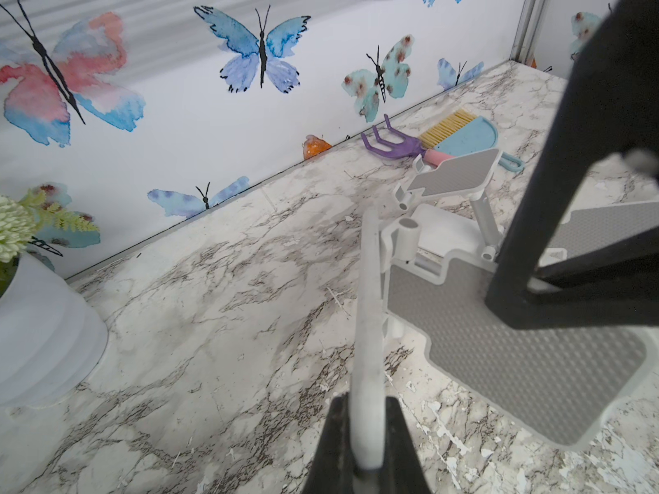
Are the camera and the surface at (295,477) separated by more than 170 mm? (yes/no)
Yes
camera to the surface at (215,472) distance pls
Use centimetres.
25 cm
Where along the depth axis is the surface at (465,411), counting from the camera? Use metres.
0.23 m
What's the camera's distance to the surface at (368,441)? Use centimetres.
7 cm
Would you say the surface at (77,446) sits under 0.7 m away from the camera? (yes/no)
Yes
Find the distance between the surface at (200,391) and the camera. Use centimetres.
29 cm
